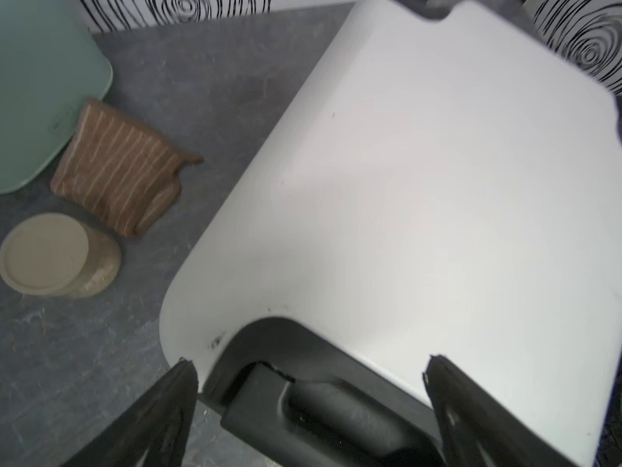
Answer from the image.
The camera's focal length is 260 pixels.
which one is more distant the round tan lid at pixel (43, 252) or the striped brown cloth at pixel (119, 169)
The striped brown cloth
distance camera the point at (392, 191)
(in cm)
16.1 cm
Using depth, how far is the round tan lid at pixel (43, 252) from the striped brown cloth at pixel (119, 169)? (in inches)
5.0 in
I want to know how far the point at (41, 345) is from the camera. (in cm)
30.0 cm
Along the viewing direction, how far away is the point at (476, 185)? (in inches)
6.7 in
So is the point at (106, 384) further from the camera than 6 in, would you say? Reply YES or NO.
YES
